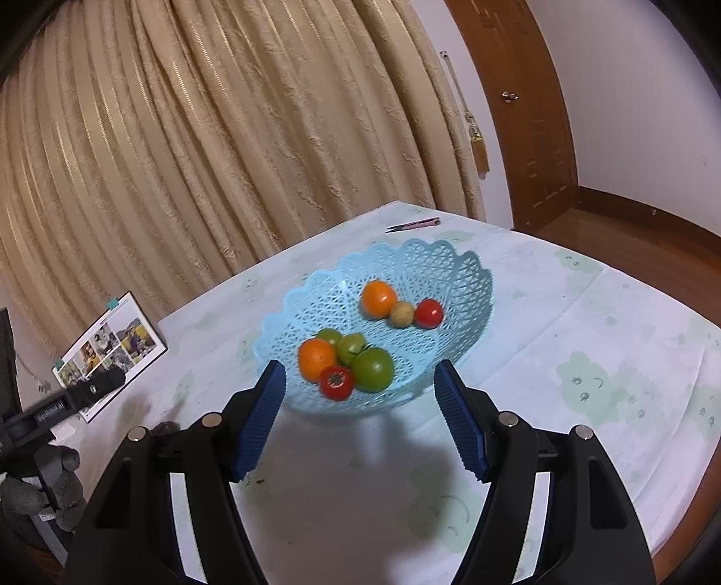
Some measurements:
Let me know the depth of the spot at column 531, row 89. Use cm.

Approximately 114.5 cm.

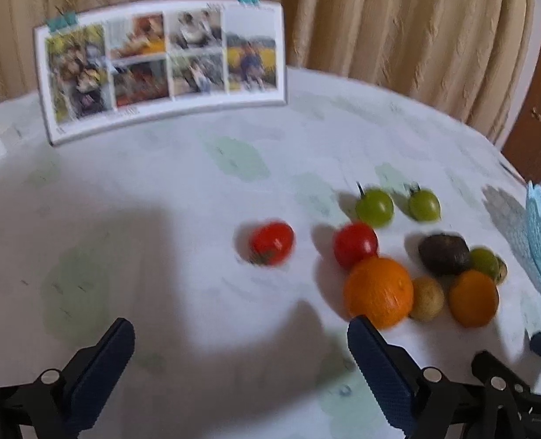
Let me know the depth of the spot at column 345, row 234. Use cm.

Approximately 15.3 cm.

